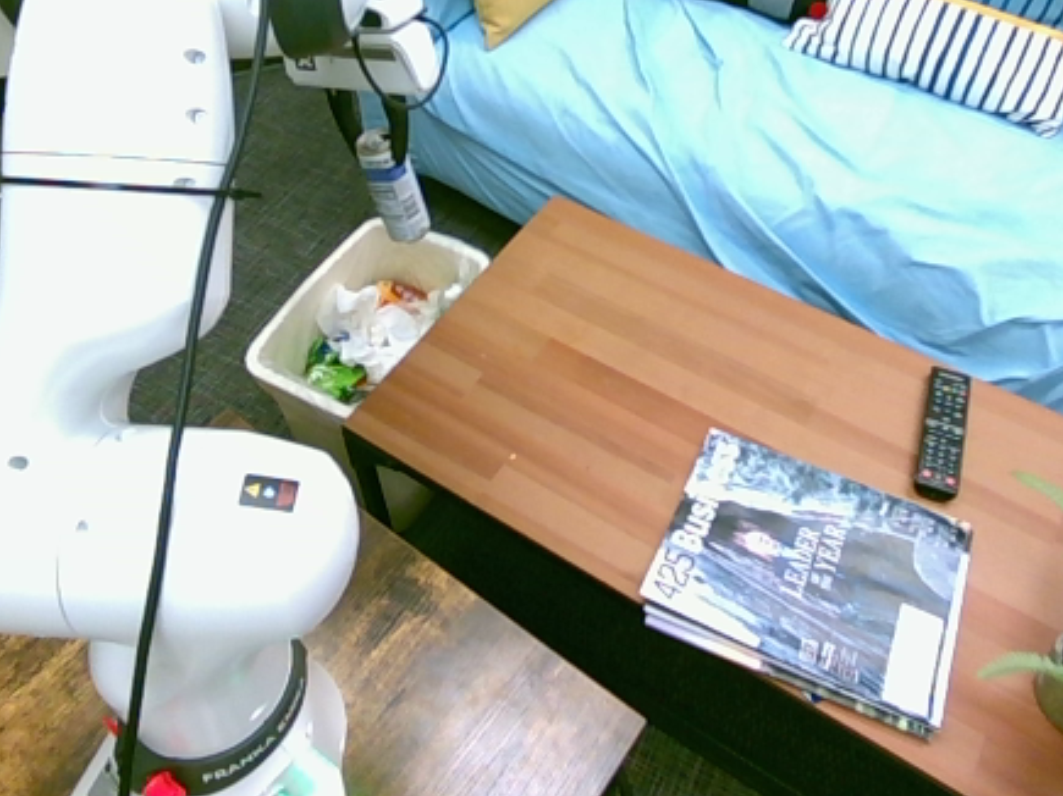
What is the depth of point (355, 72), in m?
1.083
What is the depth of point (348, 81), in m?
1.096
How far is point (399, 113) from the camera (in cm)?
111.0
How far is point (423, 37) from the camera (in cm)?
104.3
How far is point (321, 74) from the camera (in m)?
1.111
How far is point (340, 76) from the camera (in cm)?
109.8
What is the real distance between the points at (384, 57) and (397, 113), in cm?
7.6
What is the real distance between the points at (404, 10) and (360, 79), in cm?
10.7
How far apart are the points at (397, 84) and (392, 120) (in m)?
0.057
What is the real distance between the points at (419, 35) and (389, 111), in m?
0.104
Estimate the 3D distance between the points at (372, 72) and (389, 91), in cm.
2.9
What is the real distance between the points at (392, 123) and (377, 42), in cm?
10.5
